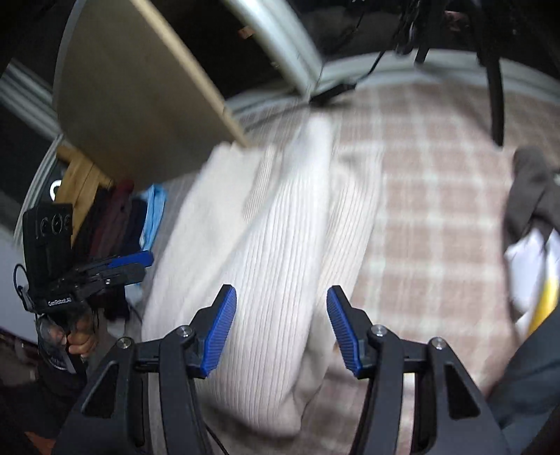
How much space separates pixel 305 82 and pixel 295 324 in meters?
0.289

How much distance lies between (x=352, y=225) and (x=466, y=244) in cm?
8.8

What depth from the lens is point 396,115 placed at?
0.580ft

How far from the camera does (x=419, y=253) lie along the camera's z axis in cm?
12.5

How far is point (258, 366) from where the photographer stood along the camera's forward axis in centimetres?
11.9

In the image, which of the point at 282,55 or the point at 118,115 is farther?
the point at 118,115

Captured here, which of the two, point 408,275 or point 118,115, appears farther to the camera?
point 118,115

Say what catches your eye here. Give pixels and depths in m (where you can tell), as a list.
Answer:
- dark garment [532,195]
- tan board [133,90]: 0.234 m

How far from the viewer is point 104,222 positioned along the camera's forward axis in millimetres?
289

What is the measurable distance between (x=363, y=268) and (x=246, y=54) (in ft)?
1.207

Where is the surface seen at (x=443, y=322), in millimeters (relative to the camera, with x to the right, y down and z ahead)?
(103, 56, 98)

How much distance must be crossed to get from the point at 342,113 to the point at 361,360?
0.245 meters

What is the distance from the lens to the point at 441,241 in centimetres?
11.9

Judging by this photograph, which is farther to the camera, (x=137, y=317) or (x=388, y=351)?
(x=137, y=317)

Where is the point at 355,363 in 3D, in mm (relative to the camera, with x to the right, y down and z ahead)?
(27, 47, 64)

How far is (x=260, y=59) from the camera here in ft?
0.897

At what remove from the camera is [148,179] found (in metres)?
0.453

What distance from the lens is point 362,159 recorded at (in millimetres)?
179
